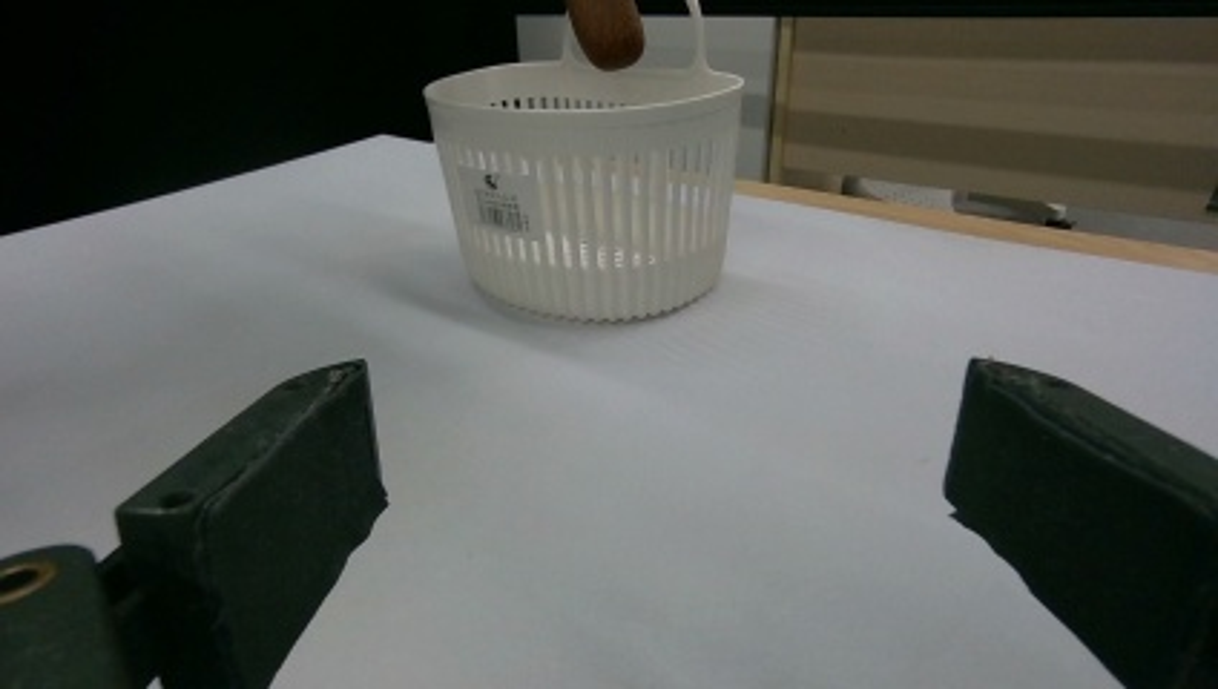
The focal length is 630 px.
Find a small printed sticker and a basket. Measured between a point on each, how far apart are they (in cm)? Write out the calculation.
Small printed sticker: pixel (501, 193), depth: about 27.9 cm
Basket: pixel (584, 150), depth: about 25.6 cm
Difference across the image: about 4.0 cm
Depth difference = 27.9 - 25.6 = 2.3 cm
Straight-line distance = sqrt(difference across the image^2 + depth difference^2) = sqrt(4.0^2 + 2.3^2) = 4.6 cm
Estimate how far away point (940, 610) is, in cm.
16.6
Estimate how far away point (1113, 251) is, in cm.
39.1
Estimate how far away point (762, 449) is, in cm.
22.4
